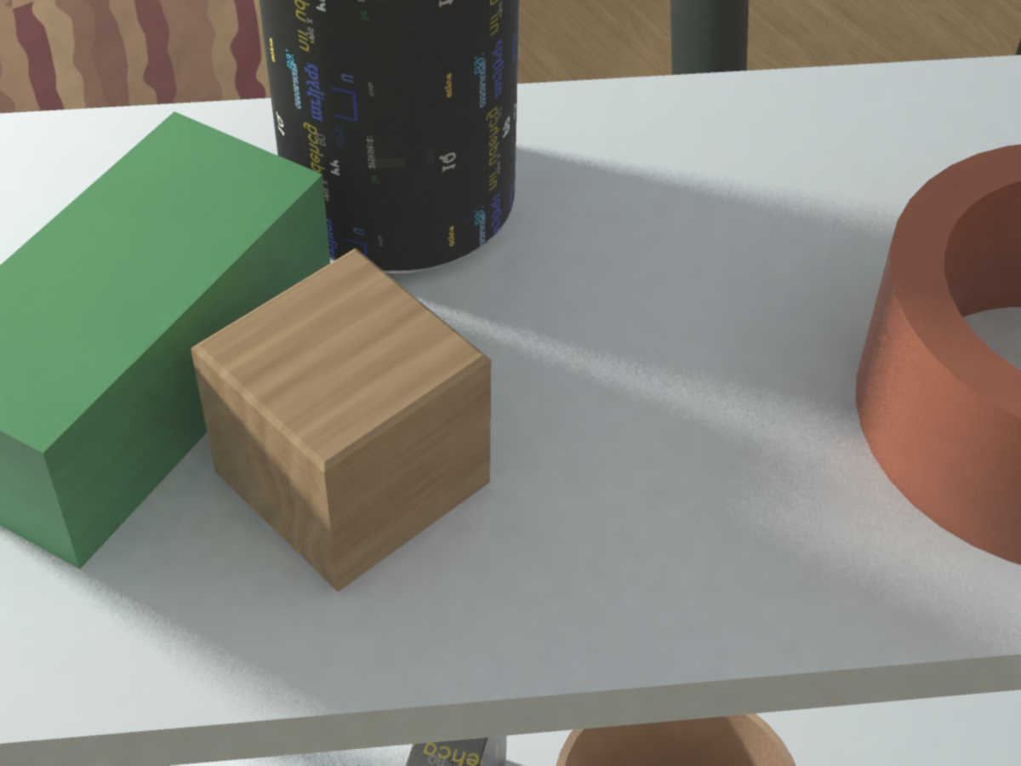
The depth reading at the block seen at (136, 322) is 39 cm.
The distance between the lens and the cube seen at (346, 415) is 36 cm.
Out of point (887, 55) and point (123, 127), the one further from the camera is point (887, 55).
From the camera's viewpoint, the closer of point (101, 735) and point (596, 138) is point (101, 735).
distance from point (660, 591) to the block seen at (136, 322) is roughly 14 cm
